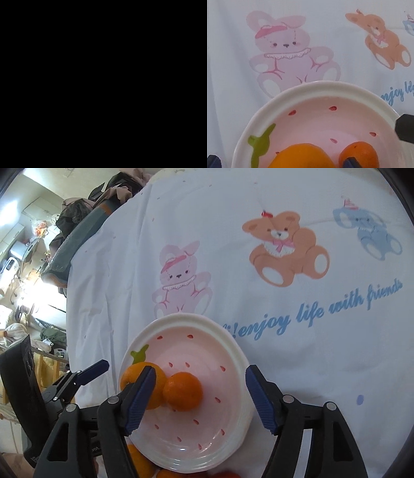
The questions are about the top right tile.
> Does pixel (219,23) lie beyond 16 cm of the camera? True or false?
True
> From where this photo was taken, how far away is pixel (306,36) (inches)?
About 9.6 in
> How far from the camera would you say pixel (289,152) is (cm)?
About 12.0 cm
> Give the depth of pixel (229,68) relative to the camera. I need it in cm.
About 18.5 cm
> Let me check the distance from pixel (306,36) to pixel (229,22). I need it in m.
About 0.118 m
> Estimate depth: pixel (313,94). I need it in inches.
About 7.1 in
